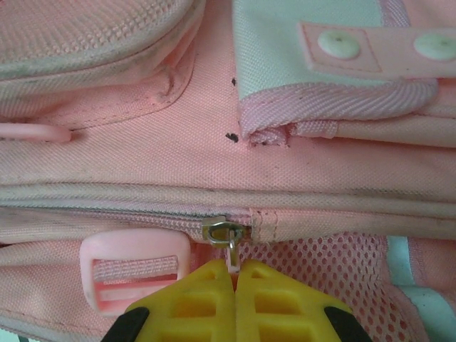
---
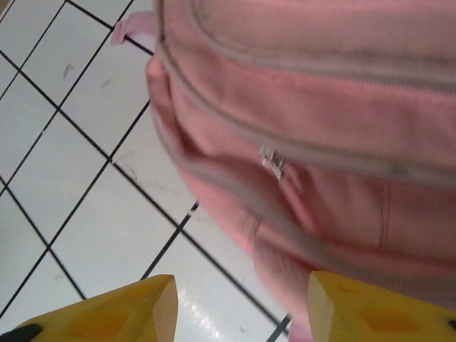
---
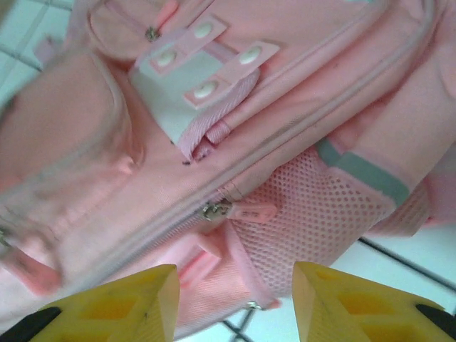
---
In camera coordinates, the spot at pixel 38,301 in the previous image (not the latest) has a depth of 29 cm.
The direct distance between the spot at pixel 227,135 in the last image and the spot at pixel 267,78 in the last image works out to 4 cm.
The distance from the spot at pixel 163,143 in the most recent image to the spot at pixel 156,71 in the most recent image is 7 cm.
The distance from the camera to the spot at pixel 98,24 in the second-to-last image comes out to 34 cm.
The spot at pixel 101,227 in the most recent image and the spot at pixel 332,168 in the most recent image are 13 cm apart.
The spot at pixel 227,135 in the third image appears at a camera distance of 15 cm.
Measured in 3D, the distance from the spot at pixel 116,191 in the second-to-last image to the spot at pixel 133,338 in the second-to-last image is 23 cm.
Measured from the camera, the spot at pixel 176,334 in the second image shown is 23 cm away.
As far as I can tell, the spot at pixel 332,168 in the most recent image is 15 cm from the camera.
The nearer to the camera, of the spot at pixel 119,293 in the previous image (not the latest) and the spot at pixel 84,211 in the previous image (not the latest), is the spot at pixel 119,293 in the previous image (not the latest).
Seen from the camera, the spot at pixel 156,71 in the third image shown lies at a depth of 20 cm.
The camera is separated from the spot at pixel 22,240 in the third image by 14 cm.
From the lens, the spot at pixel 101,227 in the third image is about 15 cm away.
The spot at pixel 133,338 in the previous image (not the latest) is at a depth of 6 cm.
